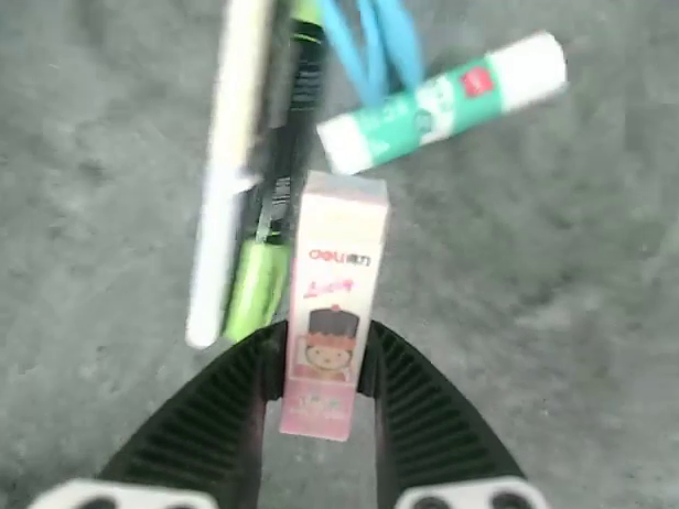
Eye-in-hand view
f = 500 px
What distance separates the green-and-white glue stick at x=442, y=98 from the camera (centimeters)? I'd estimate 15.8cm.
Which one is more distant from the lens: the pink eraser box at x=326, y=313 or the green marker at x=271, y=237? The green marker is further.
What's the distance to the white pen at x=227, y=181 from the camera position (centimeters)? 16.9cm.
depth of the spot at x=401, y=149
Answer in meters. About 0.162m from the camera.
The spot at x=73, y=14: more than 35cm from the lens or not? No
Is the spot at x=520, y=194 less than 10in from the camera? Yes
